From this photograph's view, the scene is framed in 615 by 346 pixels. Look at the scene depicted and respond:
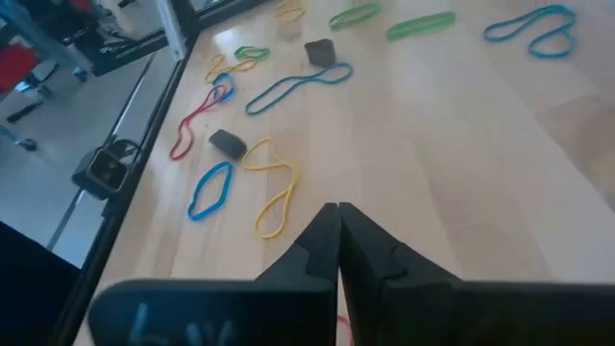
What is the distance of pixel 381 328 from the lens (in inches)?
2.57

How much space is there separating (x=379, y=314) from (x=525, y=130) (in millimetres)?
238

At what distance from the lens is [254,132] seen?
366 mm

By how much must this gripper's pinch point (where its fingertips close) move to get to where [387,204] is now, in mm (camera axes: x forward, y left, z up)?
(132, -54, -8)

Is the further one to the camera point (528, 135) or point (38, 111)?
point (38, 111)

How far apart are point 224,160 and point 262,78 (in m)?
0.150

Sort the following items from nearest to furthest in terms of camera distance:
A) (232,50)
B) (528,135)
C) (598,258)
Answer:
(598,258) < (528,135) < (232,50)

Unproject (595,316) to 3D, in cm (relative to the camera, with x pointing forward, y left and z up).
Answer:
(3.4, -3.2, -1.6)

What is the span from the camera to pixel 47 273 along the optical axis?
0.330 metres

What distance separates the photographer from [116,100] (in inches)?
111.84

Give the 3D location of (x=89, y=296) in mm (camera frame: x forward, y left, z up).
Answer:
(299, 209, -123)

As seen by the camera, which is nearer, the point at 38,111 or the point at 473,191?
the point at 473,191

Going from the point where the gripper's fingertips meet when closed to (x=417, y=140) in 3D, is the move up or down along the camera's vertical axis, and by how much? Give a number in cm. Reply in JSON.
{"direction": "up", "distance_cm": 4.4}

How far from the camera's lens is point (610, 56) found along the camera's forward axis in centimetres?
25.1

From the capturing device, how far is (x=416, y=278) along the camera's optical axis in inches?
2.39

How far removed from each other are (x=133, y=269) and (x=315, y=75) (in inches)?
11.64

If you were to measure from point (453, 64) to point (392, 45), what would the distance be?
0.086m

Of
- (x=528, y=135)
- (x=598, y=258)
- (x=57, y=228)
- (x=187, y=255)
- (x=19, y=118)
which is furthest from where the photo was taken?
(x=19, y=118)

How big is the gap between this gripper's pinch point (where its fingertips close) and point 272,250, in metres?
0.156

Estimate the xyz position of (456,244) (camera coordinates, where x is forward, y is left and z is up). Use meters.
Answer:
(0.203, -0.100, -0.049)

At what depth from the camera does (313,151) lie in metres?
0.308

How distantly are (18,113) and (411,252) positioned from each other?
14.808 ft

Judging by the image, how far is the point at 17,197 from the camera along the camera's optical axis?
2.339 meters

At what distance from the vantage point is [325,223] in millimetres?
90

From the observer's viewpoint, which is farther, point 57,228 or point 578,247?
point 57,228

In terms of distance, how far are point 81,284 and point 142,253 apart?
0.069 meters

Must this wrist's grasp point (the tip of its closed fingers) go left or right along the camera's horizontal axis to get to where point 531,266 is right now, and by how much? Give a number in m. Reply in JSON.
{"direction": "right", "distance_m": 0.122}
